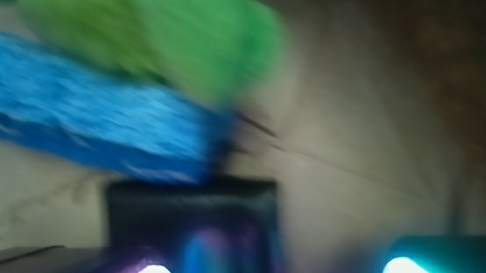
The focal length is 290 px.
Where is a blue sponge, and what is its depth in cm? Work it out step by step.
Position in the image: (106, 122)
Opposite edges: (85, 165), (115, 80)
Span in the image = √((115 − 85)² + (165 − 80)²) = 90 px
Real span ≈ 1.8 cm
Distance = focal length × real span / span in the image = 290 × 1.8 / 90 = 5.8 cm
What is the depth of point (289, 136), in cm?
9.0
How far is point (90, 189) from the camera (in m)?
0.08
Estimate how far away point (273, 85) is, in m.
0.09
